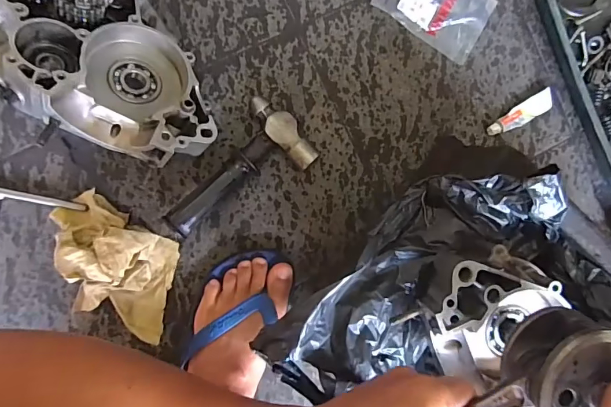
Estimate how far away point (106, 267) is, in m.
0.44
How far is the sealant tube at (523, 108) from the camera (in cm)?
57.5
